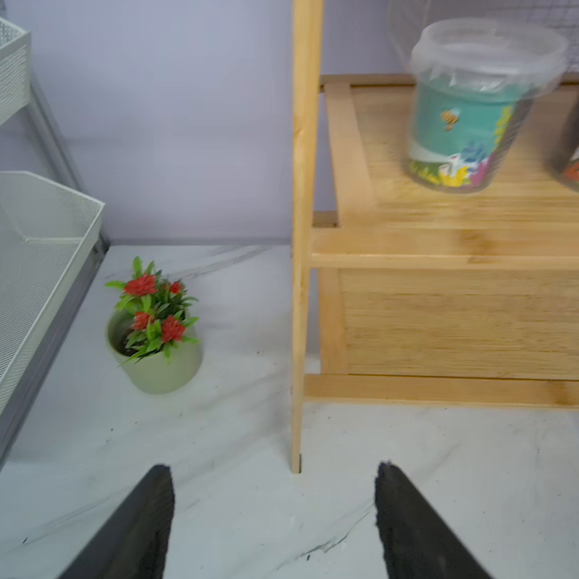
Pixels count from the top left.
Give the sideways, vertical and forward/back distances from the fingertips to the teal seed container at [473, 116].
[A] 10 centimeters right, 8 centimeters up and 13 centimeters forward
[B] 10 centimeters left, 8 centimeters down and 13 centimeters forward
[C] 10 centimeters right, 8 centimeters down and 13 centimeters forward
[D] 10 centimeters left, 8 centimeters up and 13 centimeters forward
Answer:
[A] 10 centimeters right, 8 centimeters up and 13 centimeters forward
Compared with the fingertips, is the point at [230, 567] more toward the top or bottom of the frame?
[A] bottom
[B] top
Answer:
[A] bottom
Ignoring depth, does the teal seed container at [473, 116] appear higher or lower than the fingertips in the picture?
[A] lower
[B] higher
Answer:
[B] higher
